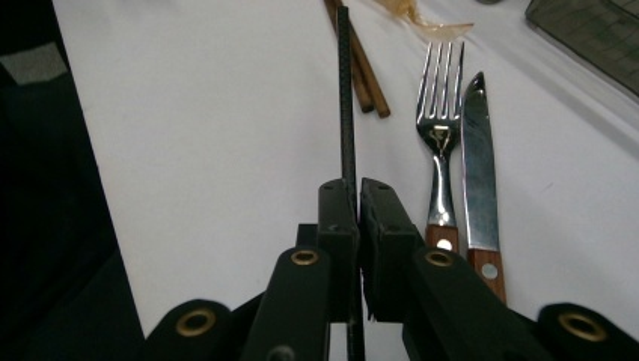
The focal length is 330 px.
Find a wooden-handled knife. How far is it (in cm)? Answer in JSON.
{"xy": [478, 160], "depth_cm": 15.7}
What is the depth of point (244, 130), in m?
0.187
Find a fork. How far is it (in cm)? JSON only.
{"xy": [437, 122], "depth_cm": 17.3}
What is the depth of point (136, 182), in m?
0.177
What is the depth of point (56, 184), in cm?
26.5
